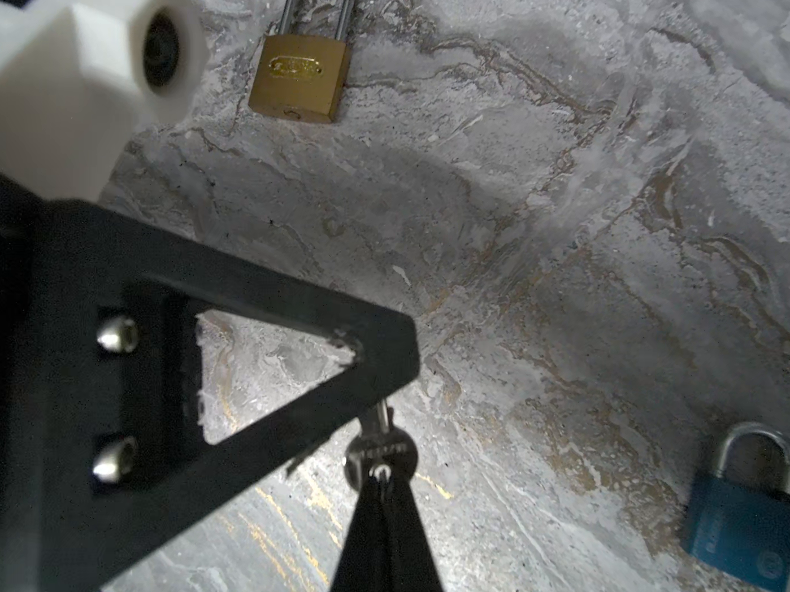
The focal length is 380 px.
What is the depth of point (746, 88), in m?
0.196
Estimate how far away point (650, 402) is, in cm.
18.7
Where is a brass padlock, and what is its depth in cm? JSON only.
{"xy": [300, 77], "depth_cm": 23.1}
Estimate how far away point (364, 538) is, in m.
0.072
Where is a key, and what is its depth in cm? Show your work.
Pixel: (383, 444)
Opposite edges: (345, 473), (406, 433)
Apparent size = √((406 − 345)² + (473 − 433)²) = 73 px
Actual size ≈ 1.8 cm
Distance = focal length × actual size ÷ apparent size = 380 × 1.8 ÷ 73 = 9.4 cm
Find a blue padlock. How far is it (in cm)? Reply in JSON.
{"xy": [741, 531], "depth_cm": 16.3}
